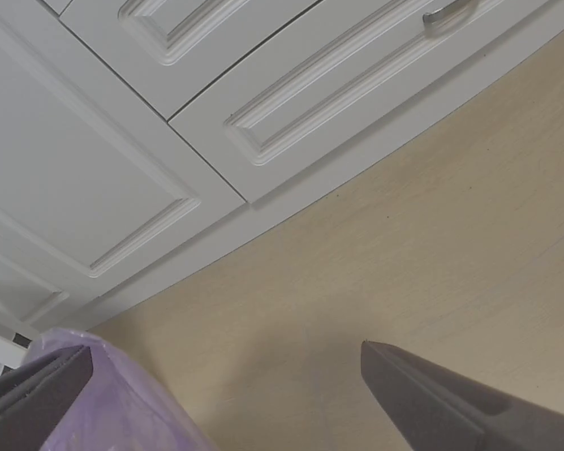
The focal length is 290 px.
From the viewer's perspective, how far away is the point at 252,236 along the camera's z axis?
1.741 ft

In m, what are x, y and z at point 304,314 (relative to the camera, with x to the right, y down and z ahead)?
(0.032, 0.120, 0.397)

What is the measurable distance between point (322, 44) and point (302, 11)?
0.152ft

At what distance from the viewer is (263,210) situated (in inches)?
19.34

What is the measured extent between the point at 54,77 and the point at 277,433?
1.661 ft

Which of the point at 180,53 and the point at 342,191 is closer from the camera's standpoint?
the point at 180,53

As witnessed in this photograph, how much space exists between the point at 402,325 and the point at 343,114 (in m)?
0.27

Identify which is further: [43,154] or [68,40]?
[43,154]

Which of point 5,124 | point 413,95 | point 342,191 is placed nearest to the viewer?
point 5,124

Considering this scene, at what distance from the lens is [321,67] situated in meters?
0.34

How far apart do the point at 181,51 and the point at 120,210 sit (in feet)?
0.86

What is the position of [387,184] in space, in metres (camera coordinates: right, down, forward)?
(0.161, -0.059, 0.443)

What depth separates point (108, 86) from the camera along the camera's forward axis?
28.5 cm

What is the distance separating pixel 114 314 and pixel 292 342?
0.49 meters

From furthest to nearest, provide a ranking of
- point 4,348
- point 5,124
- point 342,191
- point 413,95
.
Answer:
point 342,191 > point 413,95 > point 5,124 > point 4,348

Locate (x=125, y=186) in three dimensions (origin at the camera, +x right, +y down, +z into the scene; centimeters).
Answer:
(-22.7, -5.6, 38.7)

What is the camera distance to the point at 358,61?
33.9 centimetres

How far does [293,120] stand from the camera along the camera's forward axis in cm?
37.5

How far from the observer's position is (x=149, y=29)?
0.841 ft

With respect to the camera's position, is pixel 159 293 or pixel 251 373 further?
pixel 159 293

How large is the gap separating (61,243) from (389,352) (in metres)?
0.54

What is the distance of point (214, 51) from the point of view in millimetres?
293

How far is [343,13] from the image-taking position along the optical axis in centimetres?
29.5
